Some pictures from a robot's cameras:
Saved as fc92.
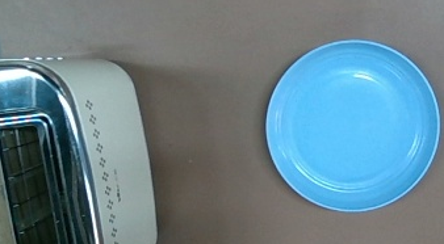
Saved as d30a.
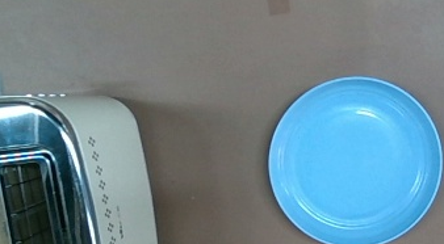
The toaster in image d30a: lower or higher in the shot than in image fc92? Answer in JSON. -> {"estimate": "lower"}
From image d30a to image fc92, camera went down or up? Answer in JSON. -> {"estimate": "down"}
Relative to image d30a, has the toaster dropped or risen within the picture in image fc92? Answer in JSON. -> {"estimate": "risen"}
